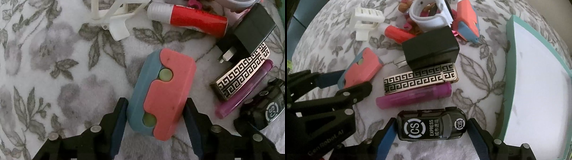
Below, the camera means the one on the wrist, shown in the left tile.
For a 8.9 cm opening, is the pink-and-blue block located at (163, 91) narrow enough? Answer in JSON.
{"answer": true}
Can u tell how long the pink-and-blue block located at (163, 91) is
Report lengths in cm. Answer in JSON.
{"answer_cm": 6.7}
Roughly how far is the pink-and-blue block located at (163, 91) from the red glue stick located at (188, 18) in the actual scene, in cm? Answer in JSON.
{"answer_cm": 6.6}
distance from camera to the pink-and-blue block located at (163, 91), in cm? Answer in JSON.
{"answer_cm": 10.4}
